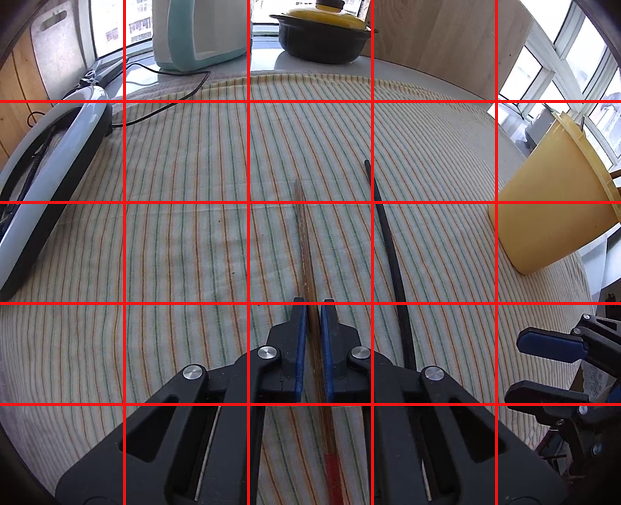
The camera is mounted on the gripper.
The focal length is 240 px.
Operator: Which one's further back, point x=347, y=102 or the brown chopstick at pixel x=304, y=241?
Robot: point x=347, y=102
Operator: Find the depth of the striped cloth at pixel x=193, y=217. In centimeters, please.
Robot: 14 cm
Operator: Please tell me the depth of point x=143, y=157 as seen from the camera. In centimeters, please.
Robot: 15 cm
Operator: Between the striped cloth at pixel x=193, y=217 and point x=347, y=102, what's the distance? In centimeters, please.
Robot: 22 cm
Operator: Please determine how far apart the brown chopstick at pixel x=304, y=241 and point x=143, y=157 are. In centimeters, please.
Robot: 15 cm
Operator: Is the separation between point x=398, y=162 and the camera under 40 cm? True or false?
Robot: true
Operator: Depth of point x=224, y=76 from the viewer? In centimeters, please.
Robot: 24 cm
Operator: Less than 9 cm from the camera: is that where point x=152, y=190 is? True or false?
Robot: false
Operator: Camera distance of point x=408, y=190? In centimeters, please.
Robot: 19 cm
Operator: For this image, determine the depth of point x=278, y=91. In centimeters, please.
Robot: 23 cm
